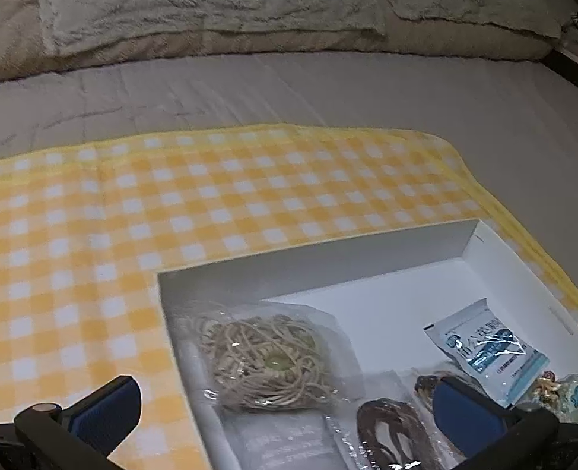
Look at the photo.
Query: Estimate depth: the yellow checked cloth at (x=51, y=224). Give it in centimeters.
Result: Somewhere near 37.9 cm.
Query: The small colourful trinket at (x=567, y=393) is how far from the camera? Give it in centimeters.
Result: 27.5 cm or so.
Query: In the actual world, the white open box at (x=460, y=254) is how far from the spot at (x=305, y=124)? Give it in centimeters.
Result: approx 28.5 cm
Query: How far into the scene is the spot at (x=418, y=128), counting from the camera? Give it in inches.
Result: Depth: 26.4 in.
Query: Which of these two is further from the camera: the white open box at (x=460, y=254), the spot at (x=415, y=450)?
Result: Farther: the white open box at (x=460, y=254)
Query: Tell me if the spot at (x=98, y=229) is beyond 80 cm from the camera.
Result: nope
